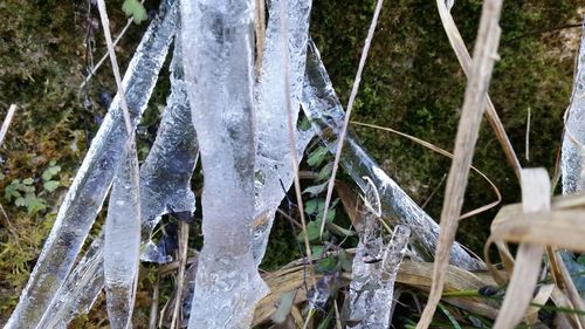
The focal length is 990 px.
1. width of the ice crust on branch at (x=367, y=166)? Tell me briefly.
The ice crust on branch at (x=367, y=166): about 19 millimetres.
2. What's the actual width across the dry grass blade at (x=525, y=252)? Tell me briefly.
Roughly 12 millimetres.
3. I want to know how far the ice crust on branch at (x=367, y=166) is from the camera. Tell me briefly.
Roughly 694 millimetres from the viewpoint.
